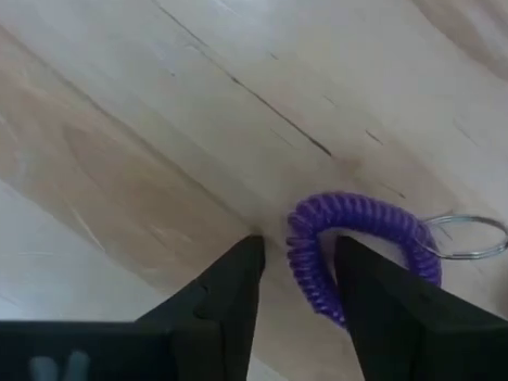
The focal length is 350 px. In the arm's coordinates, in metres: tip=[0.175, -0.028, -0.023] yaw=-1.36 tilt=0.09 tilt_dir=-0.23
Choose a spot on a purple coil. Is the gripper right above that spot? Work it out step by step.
Purple coil: pixel (330, 211)
Going straight down, the gripper lands at: (296, 247)
Offset right in the picture ≈ 0.008 m
Offset up in the picture ≈ 0.015 m
Picture right, in the arm's axes = (cos(yaw), sin(yaw)) = (cos(-1.36), sin(-1.36)) = (0.209, -0.978)
Picture up, in the arm's axes = (-sin(yaw), cos(yaw)) = (0.978, 0.209)
Move = offset right × picture right + offset up × picture up = 0.008 × (0.209, -0.978) + 0.015 × (0.978, 0.209) = (0.016, -0.005) m
New position = tip + move = (0.175, -0.028) + (0.016, -0.005) = (0.191, -0.033) m
Distance to move = √(0.016² + (-0.005)²) = 0.017 m
Lined up (within 0.02 m)? 0.017 < 0.02, so yes
